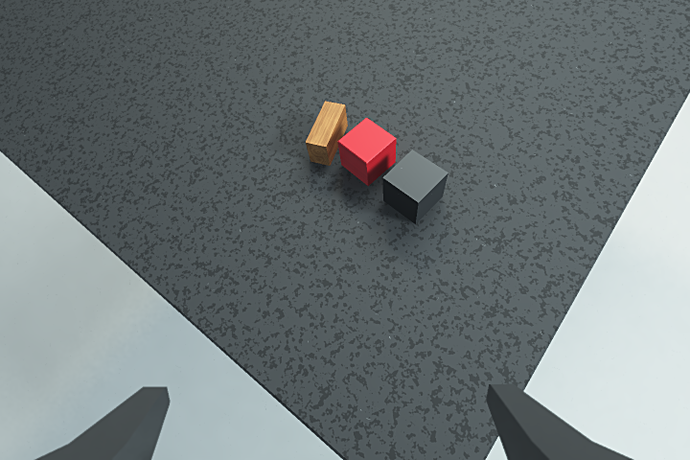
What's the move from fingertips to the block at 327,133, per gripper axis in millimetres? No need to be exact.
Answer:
right: 3 mm, up: 18 mm, forward: 305 mm
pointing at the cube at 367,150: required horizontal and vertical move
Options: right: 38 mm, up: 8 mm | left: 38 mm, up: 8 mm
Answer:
right: 38 mm, up: 8 mm
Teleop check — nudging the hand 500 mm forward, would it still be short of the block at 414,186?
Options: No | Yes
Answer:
No
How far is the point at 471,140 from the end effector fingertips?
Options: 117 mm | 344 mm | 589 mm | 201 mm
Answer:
344 mm
